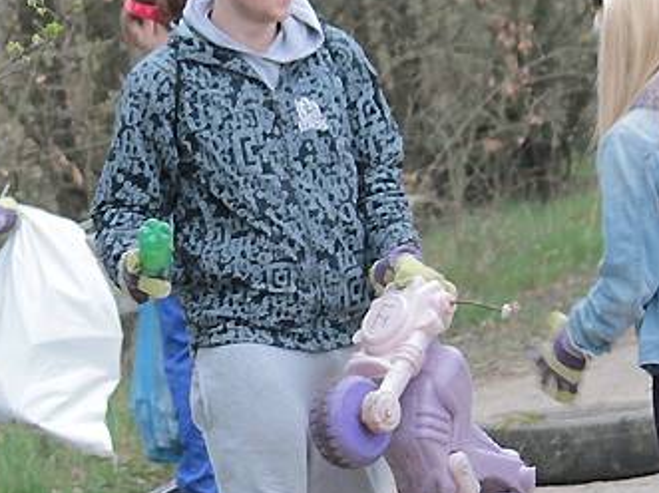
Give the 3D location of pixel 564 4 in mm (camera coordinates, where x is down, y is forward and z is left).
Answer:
(-1758, 34540, -1707)

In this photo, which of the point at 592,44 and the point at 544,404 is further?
the point at 592,44

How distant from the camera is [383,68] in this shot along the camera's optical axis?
31470 millimetres

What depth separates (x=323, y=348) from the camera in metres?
10.7

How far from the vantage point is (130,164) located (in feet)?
34.9

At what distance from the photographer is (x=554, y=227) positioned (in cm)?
3266

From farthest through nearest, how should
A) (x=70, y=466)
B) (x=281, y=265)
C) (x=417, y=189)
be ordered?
(x=417, y=189) > (x=70, y=466) > (x=281, y=265)

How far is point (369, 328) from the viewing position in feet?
34.3

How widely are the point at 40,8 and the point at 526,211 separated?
65.9 feet

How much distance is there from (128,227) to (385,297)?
0.59 metres

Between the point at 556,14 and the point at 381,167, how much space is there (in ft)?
76.9

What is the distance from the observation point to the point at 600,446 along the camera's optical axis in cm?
1789

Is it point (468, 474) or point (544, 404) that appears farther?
point (544, 404)

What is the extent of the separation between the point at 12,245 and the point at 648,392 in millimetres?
5946

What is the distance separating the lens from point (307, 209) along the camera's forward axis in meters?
10.7

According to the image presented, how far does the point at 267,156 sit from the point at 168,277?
357mm

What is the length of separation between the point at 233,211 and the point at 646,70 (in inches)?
38.2

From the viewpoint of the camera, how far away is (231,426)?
10474 millimetres

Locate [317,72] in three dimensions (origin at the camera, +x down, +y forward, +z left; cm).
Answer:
(-40, 1093, 3)

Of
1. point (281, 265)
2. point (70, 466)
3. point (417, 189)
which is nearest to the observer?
point (281, 265)

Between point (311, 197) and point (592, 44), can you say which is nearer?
point (311, 197)

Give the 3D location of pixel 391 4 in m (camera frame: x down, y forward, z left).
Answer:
(-1.63, 31.95, -0.41)

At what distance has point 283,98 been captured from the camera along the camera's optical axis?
35.2 ft
